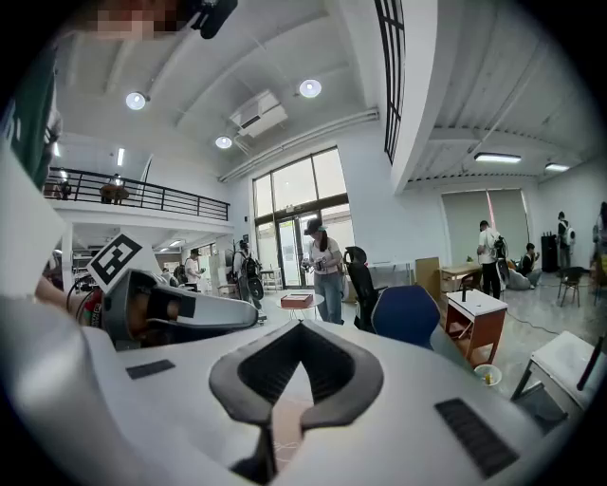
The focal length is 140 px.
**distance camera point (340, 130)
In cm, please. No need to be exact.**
Estimated at 338 cm.

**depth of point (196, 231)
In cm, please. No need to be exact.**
The camera is 410 cm from point (196, 231).

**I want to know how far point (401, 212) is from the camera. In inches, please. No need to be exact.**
The camera is 114 in from point (401, 212).

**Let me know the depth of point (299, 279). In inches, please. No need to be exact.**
Close to 170 in.

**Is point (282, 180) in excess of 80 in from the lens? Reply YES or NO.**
YES.

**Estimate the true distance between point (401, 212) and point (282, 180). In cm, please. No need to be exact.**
The distance is about 371 cm.

